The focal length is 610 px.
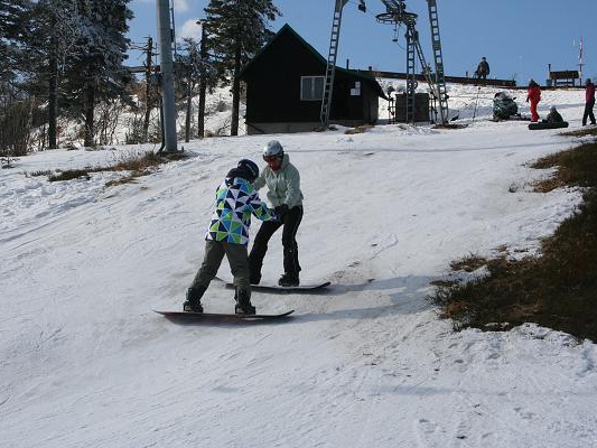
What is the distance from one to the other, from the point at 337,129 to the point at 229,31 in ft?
43.4

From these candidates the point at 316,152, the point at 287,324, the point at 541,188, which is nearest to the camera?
the point at 287,324

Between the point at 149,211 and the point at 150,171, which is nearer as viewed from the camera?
the point at 149,211

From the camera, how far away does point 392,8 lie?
91.3 ft

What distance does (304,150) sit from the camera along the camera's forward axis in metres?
16.6

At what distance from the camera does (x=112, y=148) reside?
65.3 feet

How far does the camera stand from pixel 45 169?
15572mm

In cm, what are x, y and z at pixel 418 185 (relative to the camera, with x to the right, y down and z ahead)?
(238, -77, 1214)

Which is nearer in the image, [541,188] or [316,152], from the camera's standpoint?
[541,188]

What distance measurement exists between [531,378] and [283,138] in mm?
17400

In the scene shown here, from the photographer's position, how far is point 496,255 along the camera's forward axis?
738 cm

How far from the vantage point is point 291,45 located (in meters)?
33.9

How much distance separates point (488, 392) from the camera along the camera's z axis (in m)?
4.35

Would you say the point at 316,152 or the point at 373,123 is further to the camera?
the point at 373,123

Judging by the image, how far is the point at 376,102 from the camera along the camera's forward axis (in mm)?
40201

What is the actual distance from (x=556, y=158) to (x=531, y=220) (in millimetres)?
4246

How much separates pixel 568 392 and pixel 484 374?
61 cm

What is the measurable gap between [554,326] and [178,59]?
1568 cm

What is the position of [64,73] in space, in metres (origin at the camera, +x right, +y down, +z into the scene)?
(-12.63, -8.13, 32.67)

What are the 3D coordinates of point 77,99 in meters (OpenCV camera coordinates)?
(-12.73, -7.21, 34.95)

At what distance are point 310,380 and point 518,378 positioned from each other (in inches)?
61.1

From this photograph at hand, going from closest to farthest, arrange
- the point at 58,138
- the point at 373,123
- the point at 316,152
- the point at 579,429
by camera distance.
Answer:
the point at 579,429 → the point at 316,152 → the point at 373,123 → the point at 58,138

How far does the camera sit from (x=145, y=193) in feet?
42.1
